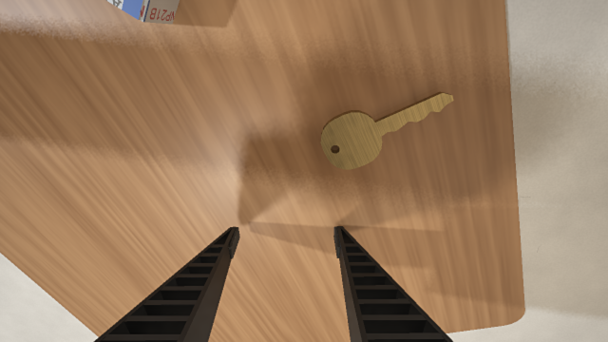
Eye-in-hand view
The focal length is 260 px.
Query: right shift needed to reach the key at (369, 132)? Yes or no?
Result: yes
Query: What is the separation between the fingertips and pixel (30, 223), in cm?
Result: Approximately 15.9cm.
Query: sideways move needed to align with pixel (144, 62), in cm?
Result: 5.7cm to the left, more or less.
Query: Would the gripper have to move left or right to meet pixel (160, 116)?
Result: Pixel (160, 116)? left.
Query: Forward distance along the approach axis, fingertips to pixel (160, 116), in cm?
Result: 0.8cm or so.
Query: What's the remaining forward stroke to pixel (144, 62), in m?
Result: Pixel (144, 62) is 0.007m ahead.
